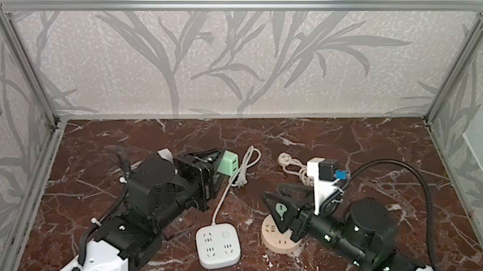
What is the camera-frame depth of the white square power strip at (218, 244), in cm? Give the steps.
Opposite edges: (214, 223), (222, 266)
Real span ≈ 10.3 cm
Apparent span = √((222 - 214)² + (266 - 223)²) = 44 px
Focal length ≈ 400 px
Depth = focal length · real span / apparent span = 400 · 10.3 / 44 = 93.6 cm
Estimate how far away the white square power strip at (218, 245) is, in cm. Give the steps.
Opposite edges: (196, 249), (239, 241)
Real span ≈ 10.1 cm
Apparent span = √((239 - 196)² + (249 - 241)²) = 44 px
Depth = focal length · real span / apparent span = 400 · 10.1 / 44 = 91.8 cm
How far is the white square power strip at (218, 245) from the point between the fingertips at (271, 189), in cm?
25.5
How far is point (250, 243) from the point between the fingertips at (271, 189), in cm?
26.4
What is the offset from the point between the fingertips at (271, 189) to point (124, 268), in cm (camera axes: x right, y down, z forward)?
-22.7, 9.1, -20.1
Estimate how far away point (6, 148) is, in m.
1.04
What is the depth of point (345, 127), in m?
1.23
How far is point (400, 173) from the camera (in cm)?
110.8
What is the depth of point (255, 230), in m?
0.99
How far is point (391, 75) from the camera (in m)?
1.18
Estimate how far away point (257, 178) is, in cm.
109.7
